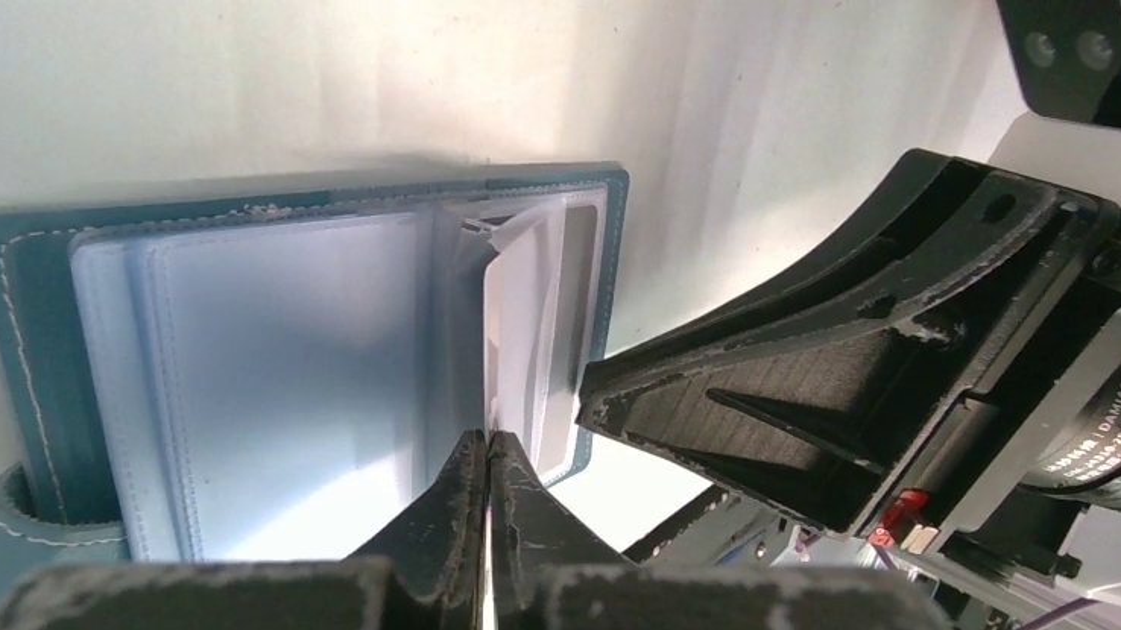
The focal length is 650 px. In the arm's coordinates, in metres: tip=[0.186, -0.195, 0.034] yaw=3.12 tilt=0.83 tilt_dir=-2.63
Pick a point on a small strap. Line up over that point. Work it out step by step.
Small strap: at (29, 542)
Where the gripper would land: (430, 409)
Gap right in the image ~ -0.084 m
Gap up in the image ~ 0.010 m (as if seen from straight overhead; perspective puts the point's pixel below the landing spot)
Image right, in the arm's axes = (cos(yaw), sin(yaw)) = (cos(3.12), sin(3.12)) = (-1.000, 0.022)
Image up, in the arm's axes = (-sin(yaw), cos(yaw)) = (-0.022, -1.000)
Move = gap right * image right + gap up * image up = -0.084 * (-1.000, 0.022) + 0.010 * (-0.022, -1.000) = (0.084, -0.012) m
Goal = tip + move = (0.186, -0.195) + (0.084, -0.012) = (0.270, -0.207) m
Length of the move = sqrt(0.084**2 + (-0.012)**2) = 0.085 m
Lined up already (within 0.02 m)? 0.085 >= 0.02, so no
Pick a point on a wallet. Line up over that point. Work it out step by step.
Wallet: at (262, 345)
Where the gripper would land: (430, 409)
Gap right in the image ~ -0.040 m
Gap up in the image ~ 0.031 m
Image right, in the arm's axes = (cos(yaw), sin(yaw)) = (cos(3.12), sin(3.12)) = (-1.000, 0.022)
Image up, in the arm's axes = (-sin(yaw), cos(yaw)) = (-0.022, -1.000)
Move = gap right * image right + gap up * image up = -0.040 * (-1.000, 0.022) + 0.031 * (-0.022, -1.000) = (0.039, -0.032) m
Goal = tip + move = (0.186, -0.195) + (0.039, -0.032) = (0.225, -0.227) m
Length of the move = sqrt(0.039**2 + (-0.032)**2) = 0.050 m
Lined up already (within 0.02 m)? 0.050 >= 0.02, so no
